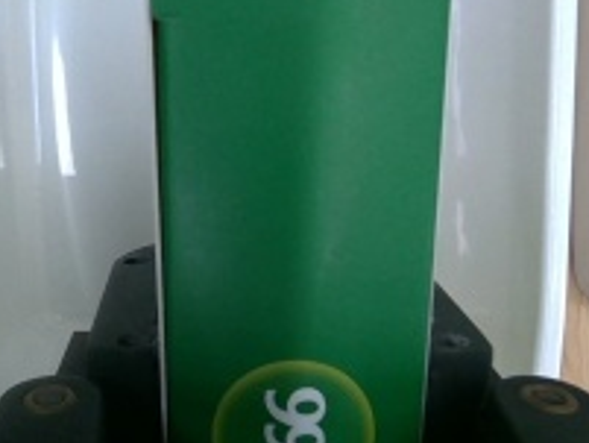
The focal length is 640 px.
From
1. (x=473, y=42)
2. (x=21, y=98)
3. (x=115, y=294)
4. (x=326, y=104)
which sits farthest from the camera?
(x=473, y=42)

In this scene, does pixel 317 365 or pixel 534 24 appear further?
pixel 534 24

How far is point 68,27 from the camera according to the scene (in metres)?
0.27

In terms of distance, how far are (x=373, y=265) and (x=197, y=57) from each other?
0.092 feet

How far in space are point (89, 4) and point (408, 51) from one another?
0.796 feet

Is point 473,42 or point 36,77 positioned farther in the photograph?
point 473,42

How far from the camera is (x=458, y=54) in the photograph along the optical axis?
30.8 cm

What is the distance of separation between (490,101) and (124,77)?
6.63 inches

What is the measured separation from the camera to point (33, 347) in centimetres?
27.6

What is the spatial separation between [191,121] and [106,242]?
0.23 metres

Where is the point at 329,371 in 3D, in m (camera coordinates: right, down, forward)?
(0.004, 0.016, 0.070)

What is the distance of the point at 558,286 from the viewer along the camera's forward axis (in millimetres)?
322

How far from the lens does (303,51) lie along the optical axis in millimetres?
64

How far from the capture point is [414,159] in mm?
68

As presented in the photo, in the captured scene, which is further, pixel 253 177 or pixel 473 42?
pixel 473 42

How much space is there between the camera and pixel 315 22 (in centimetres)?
6.4

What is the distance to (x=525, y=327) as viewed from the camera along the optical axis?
32.2 cm

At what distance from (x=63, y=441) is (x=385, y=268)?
0.04 metres

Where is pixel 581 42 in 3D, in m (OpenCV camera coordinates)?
(0.127, -0.080, 0.311)

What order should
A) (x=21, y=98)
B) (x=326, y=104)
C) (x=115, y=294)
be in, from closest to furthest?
(x=326, y=104) → (x=115, y=294) → (x=21, y=98)

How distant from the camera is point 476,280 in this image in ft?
1.04

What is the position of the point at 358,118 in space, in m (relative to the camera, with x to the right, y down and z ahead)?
(0.006, -0.010, 0.066)
